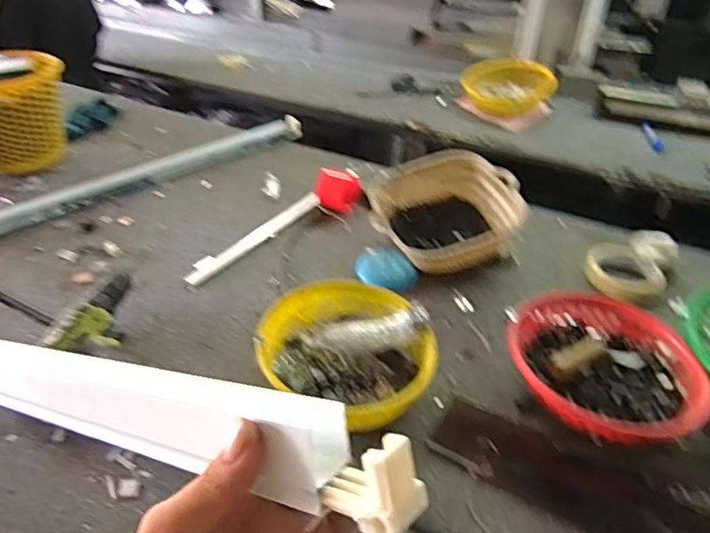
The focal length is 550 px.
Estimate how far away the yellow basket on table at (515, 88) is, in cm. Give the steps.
Edge pixels: (459, 84), (558, 84)
Physical size ~ 29.4 cm
Size in pixels = 558 - 459 = 99 px
Distance = focal length * physical size / size in pixels = 550 * 29.4 / 99 = 163.3 cm
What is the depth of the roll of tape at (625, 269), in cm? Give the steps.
Edge pixels: (587, 250), (655, 299)
Physical size ~ 12.4 cm
Size in pixels = sqrt((655 - 587)**2 + (299 - 250)**2) = 84 px
Distance = focal length * physical size / size in pixels = 550 * 12.4 / 84 = 81.2 cm
